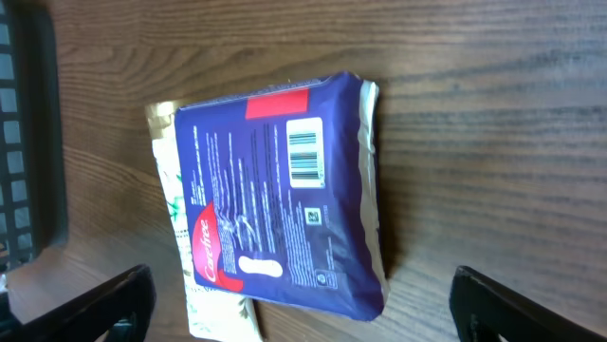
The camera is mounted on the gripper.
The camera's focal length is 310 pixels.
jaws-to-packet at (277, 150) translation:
12 millimetres left / 16 millimetres up / 73 millimetres forward
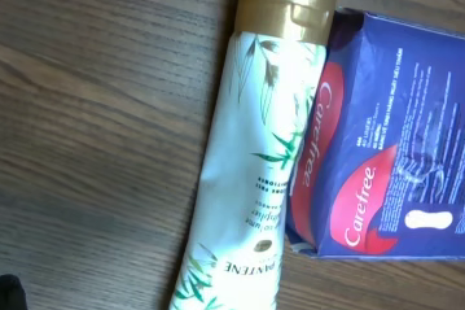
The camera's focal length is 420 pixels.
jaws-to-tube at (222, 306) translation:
9 millimetres left / 104 millimetres down / 98 millimetres forward
